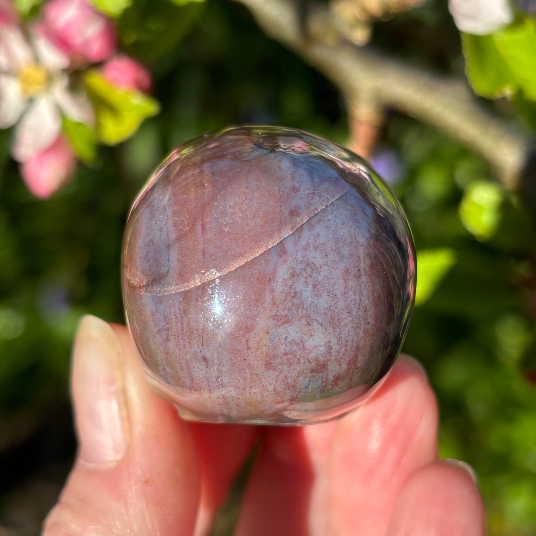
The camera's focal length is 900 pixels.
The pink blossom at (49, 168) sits 0.174 m from the camera.
